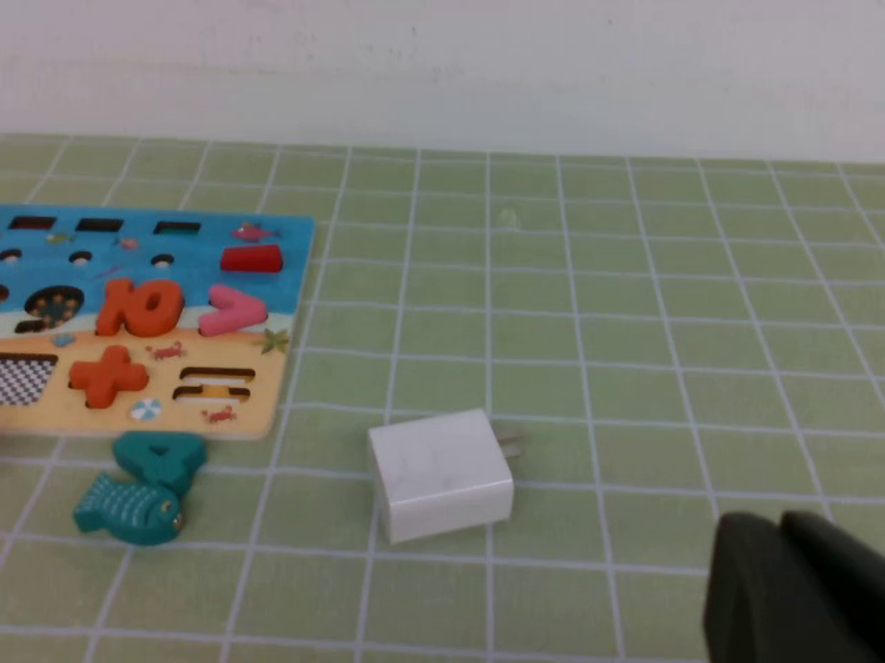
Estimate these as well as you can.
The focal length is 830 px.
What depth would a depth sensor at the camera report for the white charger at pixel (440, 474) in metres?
0.348 m.
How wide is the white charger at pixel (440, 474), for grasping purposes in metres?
I'd estimate 0.056 m.
